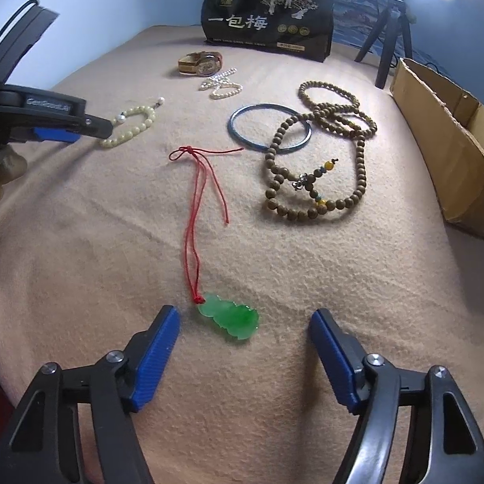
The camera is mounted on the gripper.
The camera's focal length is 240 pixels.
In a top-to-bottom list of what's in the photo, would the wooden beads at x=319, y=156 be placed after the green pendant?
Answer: No
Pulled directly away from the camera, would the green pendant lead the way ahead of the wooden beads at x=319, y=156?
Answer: No
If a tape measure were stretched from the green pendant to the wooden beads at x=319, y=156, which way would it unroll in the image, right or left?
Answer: Right
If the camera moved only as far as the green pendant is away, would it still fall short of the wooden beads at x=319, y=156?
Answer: Yes
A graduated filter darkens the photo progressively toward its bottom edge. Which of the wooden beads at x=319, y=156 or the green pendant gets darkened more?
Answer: The green pendant
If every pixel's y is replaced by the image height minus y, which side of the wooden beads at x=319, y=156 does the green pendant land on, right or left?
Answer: Left
